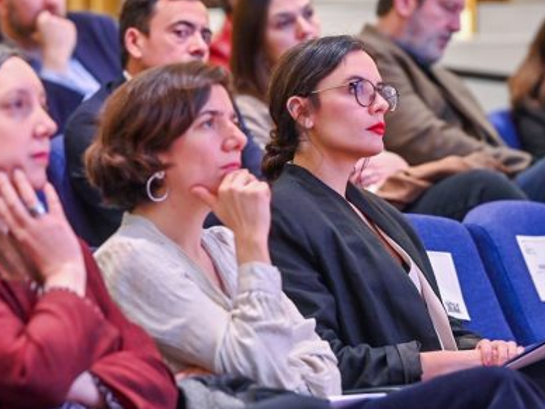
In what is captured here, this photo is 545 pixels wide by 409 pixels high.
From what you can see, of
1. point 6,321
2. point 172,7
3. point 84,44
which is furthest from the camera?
point 84,44

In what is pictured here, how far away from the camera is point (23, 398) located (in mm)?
3331

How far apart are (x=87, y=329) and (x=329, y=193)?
1.47m

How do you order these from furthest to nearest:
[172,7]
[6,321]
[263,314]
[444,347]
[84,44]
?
1. [84,44]
2. [172,7]
3. [444,347]
4. [263,314]
5. [6,321]

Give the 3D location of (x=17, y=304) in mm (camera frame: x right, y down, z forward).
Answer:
(-340, 133, 3562)

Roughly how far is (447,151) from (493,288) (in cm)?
172

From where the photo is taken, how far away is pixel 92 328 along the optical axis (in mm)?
3520

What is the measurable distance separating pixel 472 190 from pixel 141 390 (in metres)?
3.26

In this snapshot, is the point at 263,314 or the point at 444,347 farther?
the point at 444,347

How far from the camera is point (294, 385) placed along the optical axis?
416 centimetres

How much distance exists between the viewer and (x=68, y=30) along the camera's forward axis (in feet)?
25.7

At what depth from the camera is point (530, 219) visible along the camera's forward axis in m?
6.03

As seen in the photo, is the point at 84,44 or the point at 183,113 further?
the point at 84,44

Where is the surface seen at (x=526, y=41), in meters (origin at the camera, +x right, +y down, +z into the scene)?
(0.96, -0.61, 10.09)

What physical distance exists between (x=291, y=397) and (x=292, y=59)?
1.61 metres

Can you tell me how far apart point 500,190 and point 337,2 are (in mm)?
3697

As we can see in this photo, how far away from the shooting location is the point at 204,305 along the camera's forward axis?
4081mm

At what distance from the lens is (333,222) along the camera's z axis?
4.81 metres

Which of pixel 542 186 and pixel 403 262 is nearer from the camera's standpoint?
pixel 403 262

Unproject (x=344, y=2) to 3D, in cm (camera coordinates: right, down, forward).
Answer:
(28, -78, 1033)

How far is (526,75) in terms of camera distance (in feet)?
28.0

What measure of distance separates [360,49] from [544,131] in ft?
11.1

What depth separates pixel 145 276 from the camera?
4063 mm
